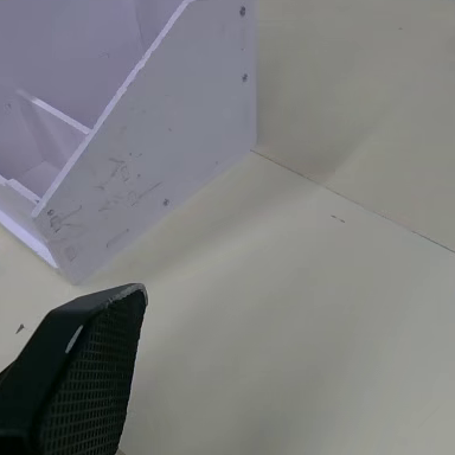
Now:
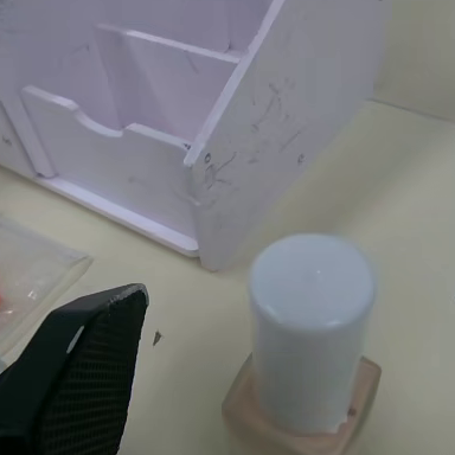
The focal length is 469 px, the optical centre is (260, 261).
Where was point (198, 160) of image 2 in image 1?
[40, 214]
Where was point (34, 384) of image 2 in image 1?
on the gripper
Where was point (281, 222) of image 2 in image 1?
[138, 251]
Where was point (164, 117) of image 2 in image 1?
[66, 161]
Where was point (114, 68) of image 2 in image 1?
[31, 120]
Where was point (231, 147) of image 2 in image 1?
[75, 203]
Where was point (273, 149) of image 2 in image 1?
[126, 199]
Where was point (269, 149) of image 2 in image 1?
[121, 200]
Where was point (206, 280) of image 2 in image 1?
[67, 290]
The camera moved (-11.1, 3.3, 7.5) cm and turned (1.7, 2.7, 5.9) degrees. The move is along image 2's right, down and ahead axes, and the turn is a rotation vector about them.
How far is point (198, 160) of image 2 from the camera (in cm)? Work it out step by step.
In image 1: (40, 214)
Lens distortion: small
With the camera's turn undone = (40, 214) rotated by (-1.7, -2.7, -5.9) degrees = (10, 252)
Disparity in x = 10 − 198 = -188 px
Pixels from centre = 10 − 260 = -250 px
Depth = (focal length × move right − pixels from centre × move ahead) ÷ disparity = (469 × (-11.1) − (-250) × 7.5) ÷ (-188) = (-5205.9 − (-1875)) ÷ (-188) = -3330.9 ÷ (-188) = 17.7 cm
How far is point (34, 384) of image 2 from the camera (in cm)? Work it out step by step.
In image 1: it moves with the camera, so can't triangulate
Depth by eye ≈ 6.2 cm
